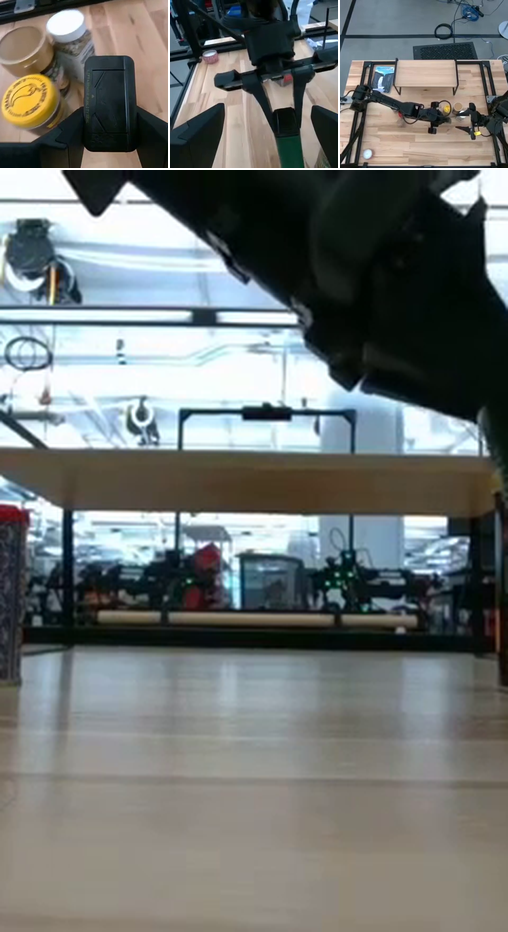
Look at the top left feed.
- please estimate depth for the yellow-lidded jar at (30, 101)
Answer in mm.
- Roughly 125 mm.
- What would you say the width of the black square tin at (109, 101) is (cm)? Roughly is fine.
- Around 3 cm, I'd say.
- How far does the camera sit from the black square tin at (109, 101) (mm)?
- The black square tin at (109, 101) sits about 88 mm away.
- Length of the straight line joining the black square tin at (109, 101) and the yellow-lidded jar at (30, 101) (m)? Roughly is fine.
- Around 0.07 m.
